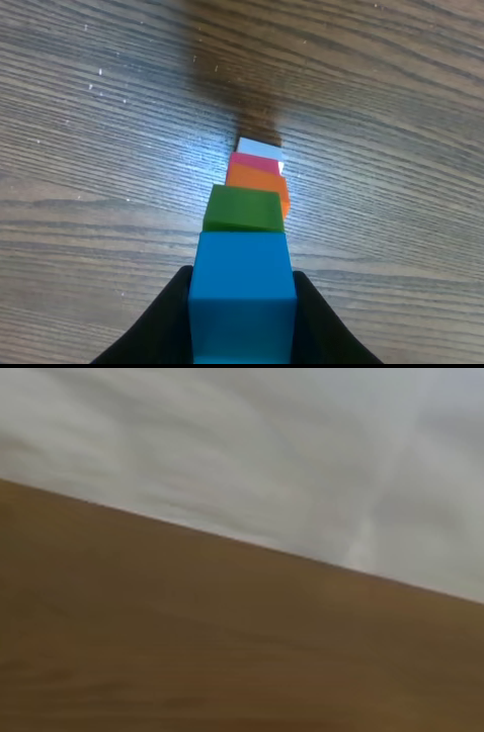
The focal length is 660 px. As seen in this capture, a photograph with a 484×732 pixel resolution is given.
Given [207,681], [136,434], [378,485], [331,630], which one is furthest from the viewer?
[378,485]

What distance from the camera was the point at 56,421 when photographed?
1.924 ft

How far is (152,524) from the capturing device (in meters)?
0.622

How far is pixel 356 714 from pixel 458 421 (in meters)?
0.315

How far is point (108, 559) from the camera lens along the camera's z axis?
53.5 centimetres

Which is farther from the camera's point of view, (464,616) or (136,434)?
(464,616)

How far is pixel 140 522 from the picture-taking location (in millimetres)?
618

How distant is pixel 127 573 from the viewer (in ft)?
1.720

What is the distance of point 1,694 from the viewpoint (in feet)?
1.162

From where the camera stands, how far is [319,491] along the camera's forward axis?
64.8cm

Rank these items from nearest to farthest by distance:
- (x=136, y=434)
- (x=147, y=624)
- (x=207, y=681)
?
(x=207, y=681) < (x=147, y=624) < (x=136, y=434)

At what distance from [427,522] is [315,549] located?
0.115 meters

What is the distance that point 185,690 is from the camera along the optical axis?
1.363 ft

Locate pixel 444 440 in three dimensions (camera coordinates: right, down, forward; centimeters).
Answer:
(18.7, -10.0, 63.9)

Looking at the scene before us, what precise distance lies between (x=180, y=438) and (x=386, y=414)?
0.617 ft

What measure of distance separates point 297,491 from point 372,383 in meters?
0.117

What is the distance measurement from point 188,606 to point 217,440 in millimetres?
177

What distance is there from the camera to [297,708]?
43.8cm

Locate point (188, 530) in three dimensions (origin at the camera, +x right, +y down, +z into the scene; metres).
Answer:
(-0.052, -0.018, 0.640)

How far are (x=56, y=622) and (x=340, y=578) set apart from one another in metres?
0.317

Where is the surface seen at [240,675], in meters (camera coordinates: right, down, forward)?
(-0.002, 0.087, 0.450)

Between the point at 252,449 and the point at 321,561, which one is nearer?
the point at 252,449
